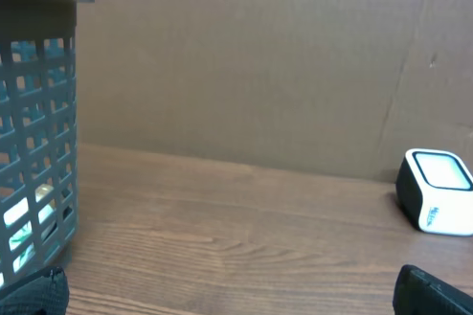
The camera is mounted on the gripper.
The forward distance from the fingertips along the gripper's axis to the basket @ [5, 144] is 5.0 inches.
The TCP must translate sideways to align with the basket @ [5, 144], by 6.0 inches to the left.
